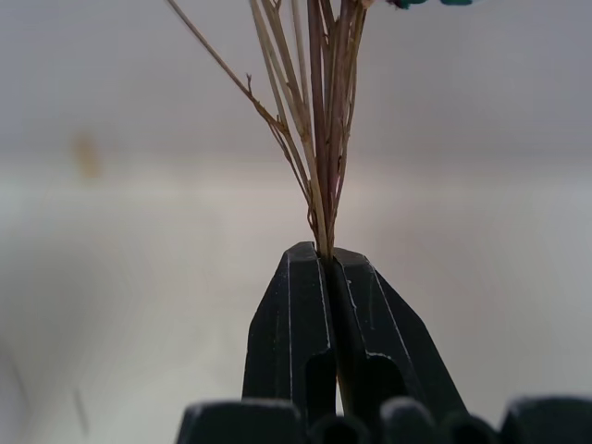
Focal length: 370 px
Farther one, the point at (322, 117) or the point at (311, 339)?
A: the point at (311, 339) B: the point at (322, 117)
B: the point at (322, 117)
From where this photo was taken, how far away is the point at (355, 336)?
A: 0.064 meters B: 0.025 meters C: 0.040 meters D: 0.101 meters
A: 0.064 meters
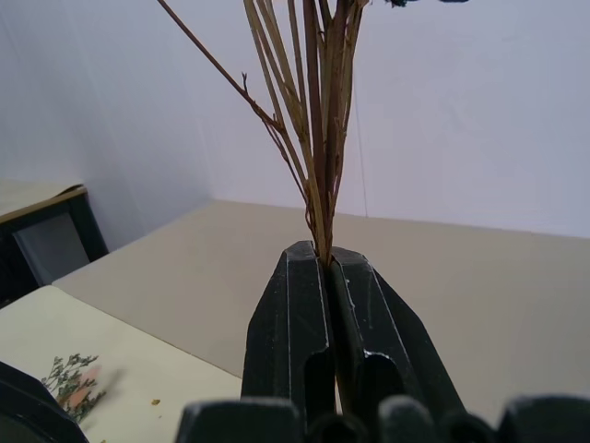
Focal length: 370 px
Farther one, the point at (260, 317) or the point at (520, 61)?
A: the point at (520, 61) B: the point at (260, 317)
A: the point at (520, 61)
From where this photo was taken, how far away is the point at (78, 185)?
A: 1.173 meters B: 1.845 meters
A: 1.173 meters
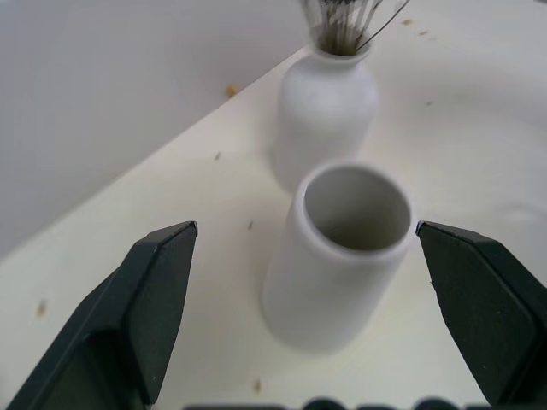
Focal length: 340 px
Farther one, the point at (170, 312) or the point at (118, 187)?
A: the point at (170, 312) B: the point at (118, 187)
B: the point at (118, 187)
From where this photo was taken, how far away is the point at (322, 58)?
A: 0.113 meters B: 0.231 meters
B: 0.231 meters
